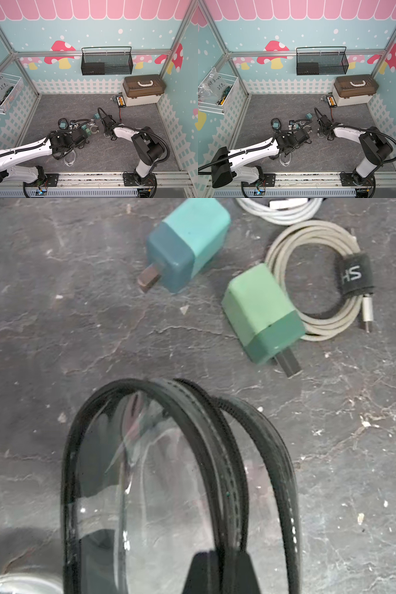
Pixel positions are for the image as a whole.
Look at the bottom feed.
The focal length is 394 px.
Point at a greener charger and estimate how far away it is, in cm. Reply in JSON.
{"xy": [264, 314], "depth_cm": 21.7}
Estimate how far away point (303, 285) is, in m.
0.268
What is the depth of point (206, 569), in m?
0.085
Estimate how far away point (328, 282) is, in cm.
27.1
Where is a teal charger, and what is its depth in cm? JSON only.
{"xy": [187, 241], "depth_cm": 21.7}
